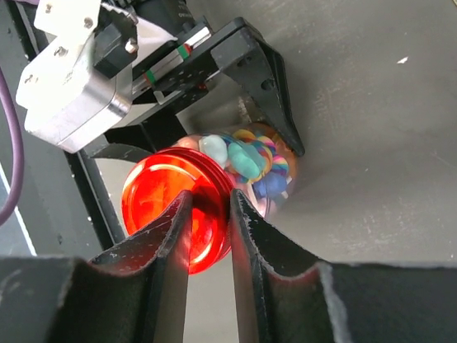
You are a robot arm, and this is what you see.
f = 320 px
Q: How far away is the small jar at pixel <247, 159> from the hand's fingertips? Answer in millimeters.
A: 43 mm
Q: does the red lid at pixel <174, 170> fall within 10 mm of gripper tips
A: No
